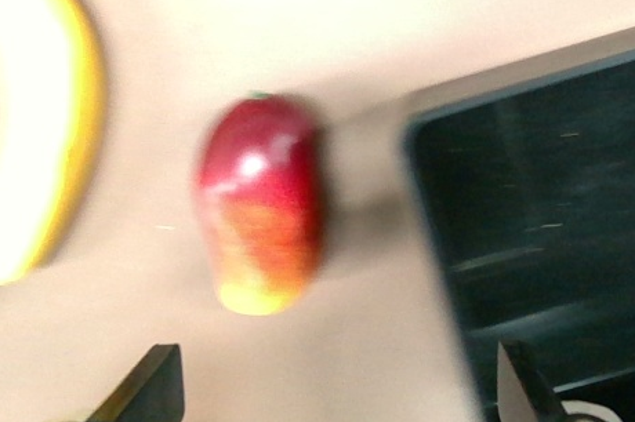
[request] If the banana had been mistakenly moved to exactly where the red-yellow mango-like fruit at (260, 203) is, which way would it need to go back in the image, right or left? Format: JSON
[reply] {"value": "left"}
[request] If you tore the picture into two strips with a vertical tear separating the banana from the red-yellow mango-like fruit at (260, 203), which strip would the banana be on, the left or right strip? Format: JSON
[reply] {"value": "left"}
